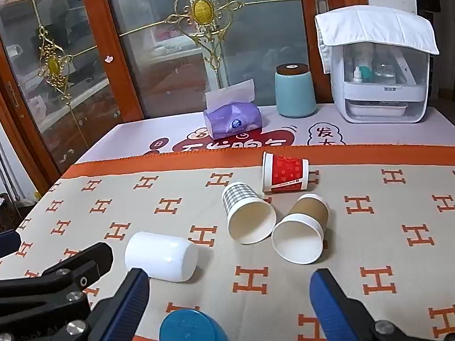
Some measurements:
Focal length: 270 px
Would a 0.034 m slot accommodate the white cup at x=167, y=257 widthwise? Return a boolean.
False
depth of the white cup at x=167, y=257
(Unit: meters)
0.352 m
How much is the distance from the white appliance at x=376, y=51 to the white cup at x=167, y=257 in meters?
0.639 m
what is distance of the white appliance to the camera
(Unit: meters)
0.522 m
